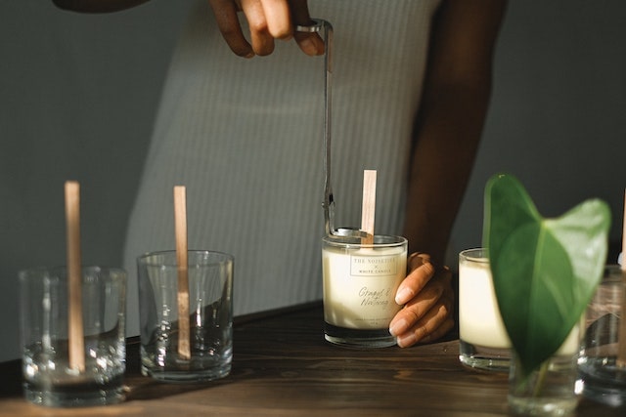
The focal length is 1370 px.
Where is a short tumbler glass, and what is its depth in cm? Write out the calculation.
Pixel: (56, 332)
Edge pixels: (65, 268), (74, 405)
Size in the image = sqrt((74 - 65)**2 + (405 - 268)**2) = 137 px
True size ~ 9.3 cm
Distance from the camera = focal length * true size / size in the image = 1370 * 9.3 / 137 = 93.0 cm
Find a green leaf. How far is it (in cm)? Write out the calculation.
Pixel: (542, 266)
Edge pixels: (514, 178), (548, 357)
Size in the image = sqrt((548 - 514)**2 + (357 - 178)**2) = 182 px
True size ~ 11.8 cm
Distance from the camera = focal length * true size / size in the image = 1370 * 11.8 / 182 = 88.8 cm
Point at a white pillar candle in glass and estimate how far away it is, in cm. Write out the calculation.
Pixel: (480, 315)
Edge pixels: (469, 249), (488, 369)
Size in the image = sqrt((488 - 469)**2 + (369 - 249)**2) = 121 px
True size ~ 9.1 cm
Distance from the camera = focal length * true size / size in the image = 1370 * 9.1 / 121 = 103.0 cm
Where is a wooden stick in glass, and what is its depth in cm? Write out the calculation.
Pixel: (73, 276)
Edge pixels: (71, 181), (77, 370)
Size in the image = sqrt((77 - 71)**2 + (370 - 181)**2) = 189 px
True size ~ 12.6 cm
Distance from the camera = focal length * true size / size in the image = 1370 * 12.6 / 189 = 91.3 cm
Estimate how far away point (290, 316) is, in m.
1.171
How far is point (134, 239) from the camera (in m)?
1.533
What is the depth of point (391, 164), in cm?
151.4
